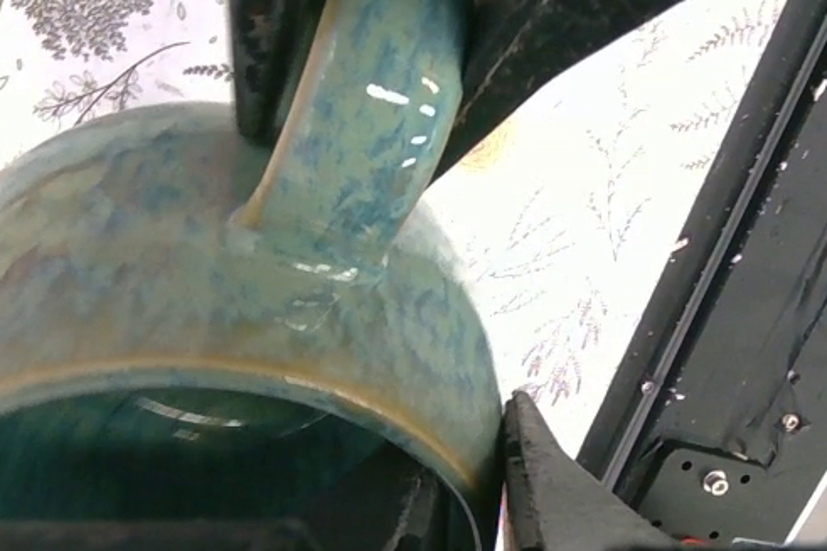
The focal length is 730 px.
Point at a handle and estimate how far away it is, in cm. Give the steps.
Position in the image: (364, 132)
Opposite edges: (301, 78), (449, 130)
Size in pixels = √((449 − 301)² + (130 − 78)²) = 157 px
Actual size ≈ 1.8 cm
Distance from the camera = focal length × actual size / size in pixels = 730 × 1.8 / 157 = 8.4 cm
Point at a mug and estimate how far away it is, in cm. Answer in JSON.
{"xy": [181, 326], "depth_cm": 8.8}
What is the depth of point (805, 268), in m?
0.374
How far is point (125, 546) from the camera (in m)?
0.033
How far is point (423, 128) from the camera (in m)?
0.087
